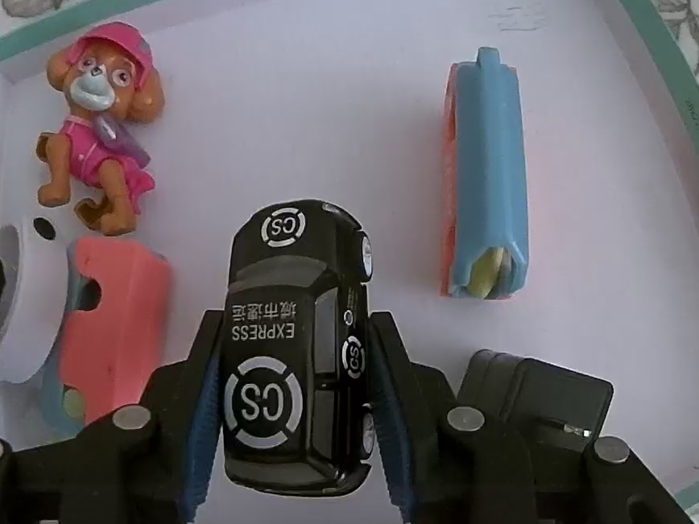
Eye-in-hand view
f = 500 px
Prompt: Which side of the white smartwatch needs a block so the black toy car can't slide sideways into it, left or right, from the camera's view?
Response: right

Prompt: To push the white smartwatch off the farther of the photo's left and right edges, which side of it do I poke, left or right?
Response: left

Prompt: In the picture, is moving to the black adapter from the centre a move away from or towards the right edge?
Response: towards

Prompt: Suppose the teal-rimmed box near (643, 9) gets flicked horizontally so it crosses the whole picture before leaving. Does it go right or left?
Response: left

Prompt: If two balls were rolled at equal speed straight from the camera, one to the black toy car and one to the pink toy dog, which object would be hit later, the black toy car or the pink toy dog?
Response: the pink toy dog

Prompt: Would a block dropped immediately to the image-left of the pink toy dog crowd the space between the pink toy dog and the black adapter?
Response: no

